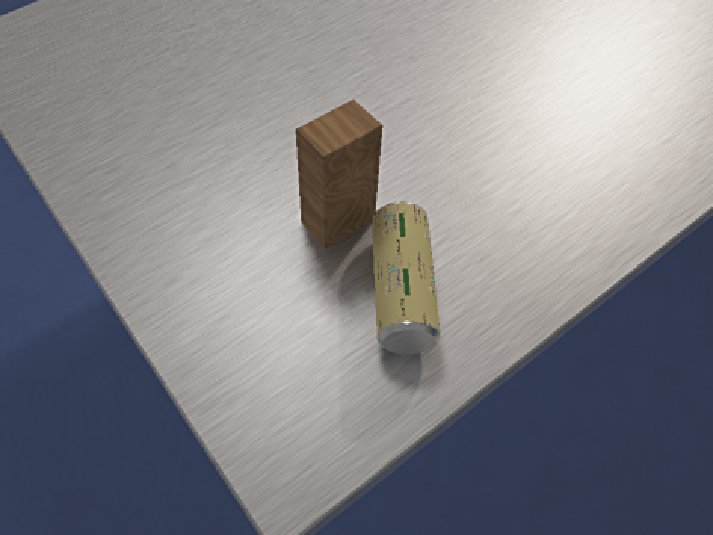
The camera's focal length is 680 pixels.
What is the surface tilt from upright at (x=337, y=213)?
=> about 0 deg
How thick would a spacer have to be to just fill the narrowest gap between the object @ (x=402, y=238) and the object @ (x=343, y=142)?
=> about 12 mm
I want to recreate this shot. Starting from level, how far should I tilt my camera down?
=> about 57 deg
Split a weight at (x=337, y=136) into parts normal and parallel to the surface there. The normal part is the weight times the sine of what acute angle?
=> about 90 deg
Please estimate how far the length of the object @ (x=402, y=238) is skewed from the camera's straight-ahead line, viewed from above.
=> about 4 deg
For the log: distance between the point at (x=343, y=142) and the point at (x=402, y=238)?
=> about 104 mm
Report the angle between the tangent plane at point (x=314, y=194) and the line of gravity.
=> about 0 deg
